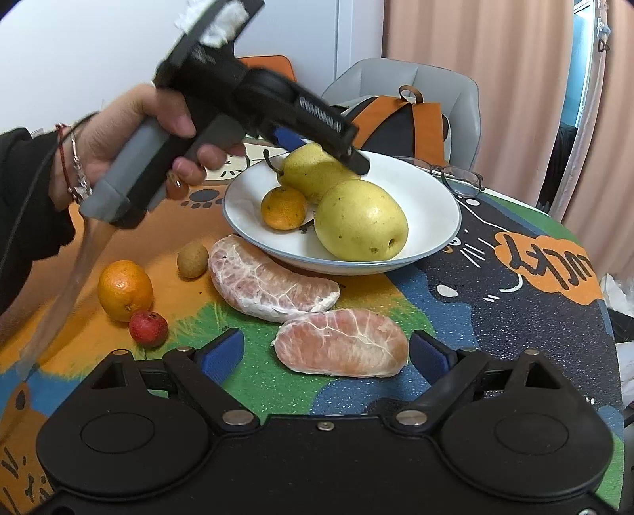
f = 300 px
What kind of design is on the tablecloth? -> Colourful cartoon animals
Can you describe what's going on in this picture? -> A hand holds a black and grey gripper device over a white bowl of fruit on a colourful table, with more fruit and peeled citrus segments lying in front of it.
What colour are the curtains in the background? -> Pinkish beige
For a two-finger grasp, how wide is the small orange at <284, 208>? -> 4.0 centimetres
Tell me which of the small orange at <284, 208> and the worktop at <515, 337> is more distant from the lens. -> the small orange
